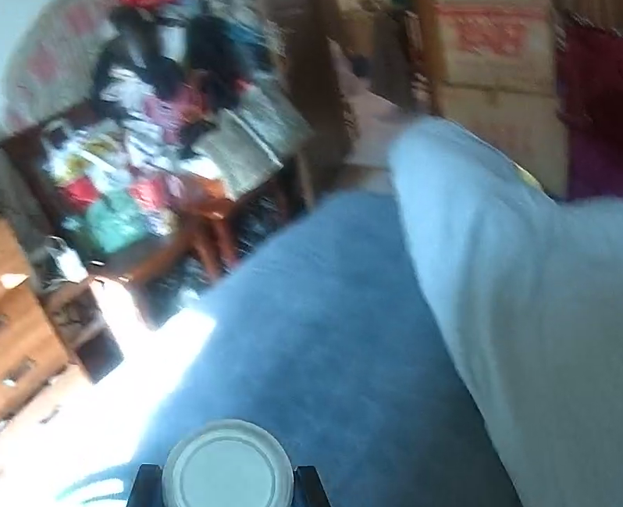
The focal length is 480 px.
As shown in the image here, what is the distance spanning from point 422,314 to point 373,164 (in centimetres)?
218.0

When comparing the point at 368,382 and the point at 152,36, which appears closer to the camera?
the point at 368,382

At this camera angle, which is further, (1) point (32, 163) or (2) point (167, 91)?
(2) point (167, 91)

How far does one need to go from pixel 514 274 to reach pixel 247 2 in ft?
6.195

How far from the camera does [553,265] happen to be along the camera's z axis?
0.830 metres

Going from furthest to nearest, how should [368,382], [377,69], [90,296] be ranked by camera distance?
[377,69] → [90,296] → [368,382]

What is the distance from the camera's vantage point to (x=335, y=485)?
0.620 metres

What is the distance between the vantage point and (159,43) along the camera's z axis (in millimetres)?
1632

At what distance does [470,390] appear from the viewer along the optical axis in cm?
73.3

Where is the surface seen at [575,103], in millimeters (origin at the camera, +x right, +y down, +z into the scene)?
(800, -479, 1223)

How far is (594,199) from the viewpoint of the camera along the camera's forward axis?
1.291 meters

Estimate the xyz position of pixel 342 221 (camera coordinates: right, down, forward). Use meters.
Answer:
(0.083, -0.086, 1.271)

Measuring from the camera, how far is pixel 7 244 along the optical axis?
1069 mm

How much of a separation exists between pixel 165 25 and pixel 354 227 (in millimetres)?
1146

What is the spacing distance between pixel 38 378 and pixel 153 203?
2.303 ft

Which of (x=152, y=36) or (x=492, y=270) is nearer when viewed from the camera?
(x=492, y=270)

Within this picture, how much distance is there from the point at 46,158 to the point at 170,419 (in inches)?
45.83

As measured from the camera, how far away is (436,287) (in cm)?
90.4

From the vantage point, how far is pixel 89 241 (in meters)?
1.492

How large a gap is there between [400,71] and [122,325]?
333.7 cm

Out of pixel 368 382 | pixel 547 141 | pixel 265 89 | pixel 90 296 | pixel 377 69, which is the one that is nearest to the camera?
pixel 368 382

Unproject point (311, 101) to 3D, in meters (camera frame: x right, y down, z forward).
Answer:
(0.022, -0.802, 2.434)

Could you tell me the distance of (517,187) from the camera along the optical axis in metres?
1.002
